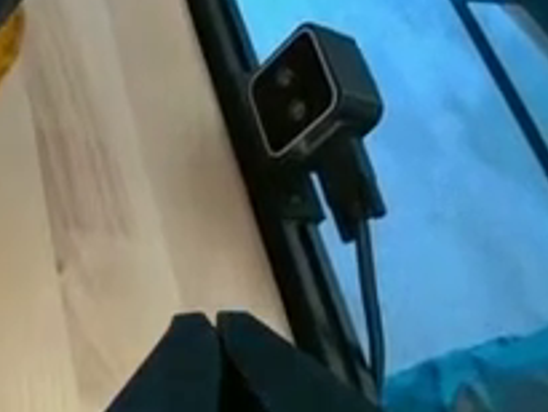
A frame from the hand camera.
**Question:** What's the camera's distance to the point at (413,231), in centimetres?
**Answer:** 180.3

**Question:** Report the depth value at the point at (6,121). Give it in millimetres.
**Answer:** 317

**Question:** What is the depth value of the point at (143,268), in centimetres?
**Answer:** 31.4

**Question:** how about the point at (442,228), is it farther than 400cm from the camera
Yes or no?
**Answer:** no

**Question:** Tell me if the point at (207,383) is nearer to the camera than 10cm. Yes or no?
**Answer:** yes

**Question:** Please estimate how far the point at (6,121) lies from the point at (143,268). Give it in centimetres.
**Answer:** 7.6

